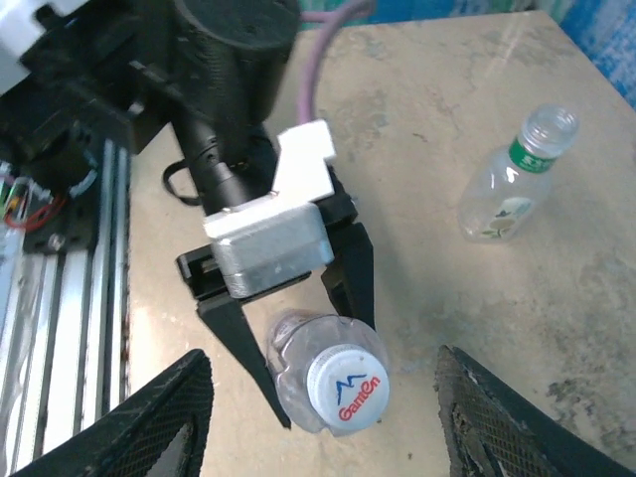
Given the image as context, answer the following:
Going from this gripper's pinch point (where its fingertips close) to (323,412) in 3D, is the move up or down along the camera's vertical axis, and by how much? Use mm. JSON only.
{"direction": "down", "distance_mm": 36}

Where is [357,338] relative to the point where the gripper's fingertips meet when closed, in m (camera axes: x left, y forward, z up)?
(-0.016, 0.082, -0.014)

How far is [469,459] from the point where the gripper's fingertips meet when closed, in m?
0.04

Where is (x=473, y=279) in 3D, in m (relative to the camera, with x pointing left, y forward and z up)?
(-0.166, 0.416, -0.047)

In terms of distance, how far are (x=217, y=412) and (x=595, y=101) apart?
65.4 centimetres

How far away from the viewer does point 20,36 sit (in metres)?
0.21

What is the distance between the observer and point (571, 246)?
0.44m

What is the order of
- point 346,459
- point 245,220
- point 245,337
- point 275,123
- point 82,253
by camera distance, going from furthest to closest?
point 275,123 > point 82,253 > point 346,459 > point 245,337 > point 245,220

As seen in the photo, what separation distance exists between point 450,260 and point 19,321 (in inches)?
17.31

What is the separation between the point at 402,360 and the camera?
36.9 centimetres

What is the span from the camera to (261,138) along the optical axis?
237 millimetres

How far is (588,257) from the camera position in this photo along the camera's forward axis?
43.5cm

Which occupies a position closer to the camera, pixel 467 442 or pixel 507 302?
pixel 467 442

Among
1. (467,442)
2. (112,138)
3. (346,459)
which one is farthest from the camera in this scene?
(346,459)

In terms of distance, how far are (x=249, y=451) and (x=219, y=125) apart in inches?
10.57

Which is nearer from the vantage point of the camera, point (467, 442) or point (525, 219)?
point (467, 442)

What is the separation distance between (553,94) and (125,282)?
63.0 centimetres

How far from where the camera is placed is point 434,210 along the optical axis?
459 mm

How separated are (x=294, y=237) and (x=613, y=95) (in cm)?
66.2

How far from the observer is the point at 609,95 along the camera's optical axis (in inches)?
22.74

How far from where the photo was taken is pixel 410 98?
55.5 centimetres

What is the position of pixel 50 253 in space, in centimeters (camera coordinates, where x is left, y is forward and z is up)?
(28.1, 40.4, -1.8)

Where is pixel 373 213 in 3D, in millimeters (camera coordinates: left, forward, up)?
(-64, 453, 27)

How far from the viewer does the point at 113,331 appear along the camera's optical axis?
0.37 metres

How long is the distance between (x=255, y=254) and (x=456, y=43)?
0.63 meters

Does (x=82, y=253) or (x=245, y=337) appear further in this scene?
(x=82, y=253)

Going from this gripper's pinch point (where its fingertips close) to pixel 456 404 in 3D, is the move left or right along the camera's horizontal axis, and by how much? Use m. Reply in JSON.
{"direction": "right", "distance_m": 0.028}
